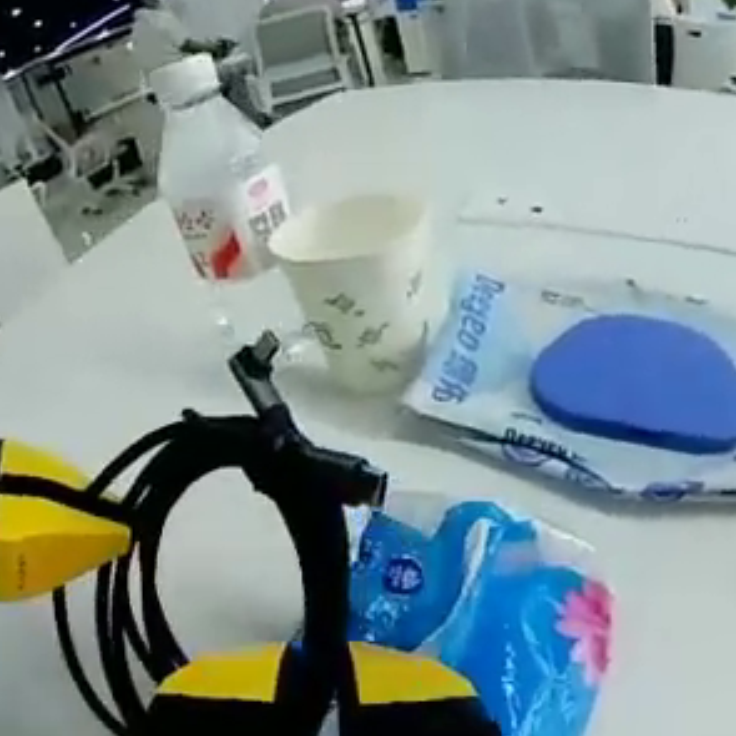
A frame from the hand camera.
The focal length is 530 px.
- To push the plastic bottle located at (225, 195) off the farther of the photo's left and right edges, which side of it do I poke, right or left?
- left
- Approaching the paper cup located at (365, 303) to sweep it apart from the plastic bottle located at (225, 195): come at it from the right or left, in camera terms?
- left
